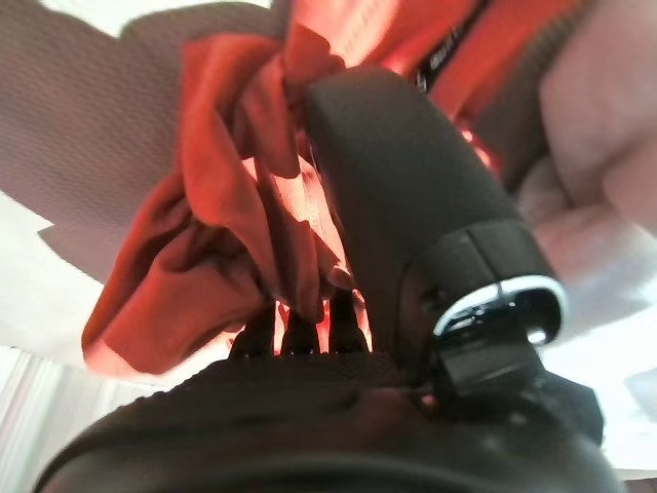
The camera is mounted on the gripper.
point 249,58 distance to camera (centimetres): 9.0
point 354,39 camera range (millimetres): 86
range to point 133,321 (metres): 0.106
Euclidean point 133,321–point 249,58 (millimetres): 92
